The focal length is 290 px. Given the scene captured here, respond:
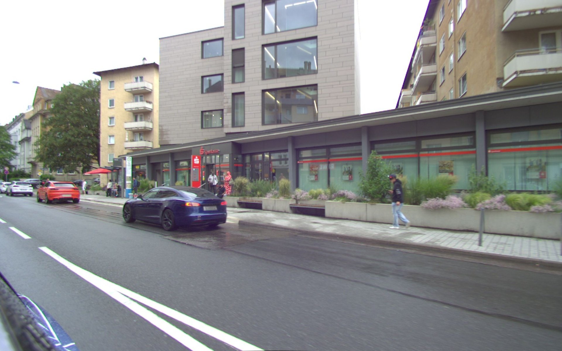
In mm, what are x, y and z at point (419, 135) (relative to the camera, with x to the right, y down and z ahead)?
(6862, -1832, 14069)

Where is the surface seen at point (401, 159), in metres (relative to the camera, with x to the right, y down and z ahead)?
(6.46, -0.76, 15.17)

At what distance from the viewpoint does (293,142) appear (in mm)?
18936

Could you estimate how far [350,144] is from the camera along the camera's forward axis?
656 inches

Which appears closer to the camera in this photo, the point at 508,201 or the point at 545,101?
the point at 508,201

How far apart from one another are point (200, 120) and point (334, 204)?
69.8 feet

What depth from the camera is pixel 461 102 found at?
39.7 feet

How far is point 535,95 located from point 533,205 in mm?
4718

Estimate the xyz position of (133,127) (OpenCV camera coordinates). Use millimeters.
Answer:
(-20236, -6502, 41143)

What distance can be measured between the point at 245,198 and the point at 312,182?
4.71 meters

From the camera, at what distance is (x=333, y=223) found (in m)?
11.2

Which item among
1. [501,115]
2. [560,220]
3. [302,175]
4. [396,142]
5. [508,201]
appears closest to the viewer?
[560,220]

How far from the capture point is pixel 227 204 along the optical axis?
9.22 meters

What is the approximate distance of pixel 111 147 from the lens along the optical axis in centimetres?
4419

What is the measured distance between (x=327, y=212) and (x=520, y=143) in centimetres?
817

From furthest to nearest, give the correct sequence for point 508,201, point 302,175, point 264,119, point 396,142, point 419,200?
point 264,119, point 302,175, point 396,142, point 419,200, point 508,201

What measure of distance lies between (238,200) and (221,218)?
760 cm

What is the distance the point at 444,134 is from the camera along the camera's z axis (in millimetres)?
13503

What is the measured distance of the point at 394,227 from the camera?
979 cm

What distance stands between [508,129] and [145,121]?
4208 centimetres

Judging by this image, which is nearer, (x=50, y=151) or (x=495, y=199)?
(x=495, y=199)

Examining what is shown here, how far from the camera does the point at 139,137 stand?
4284 centimetres
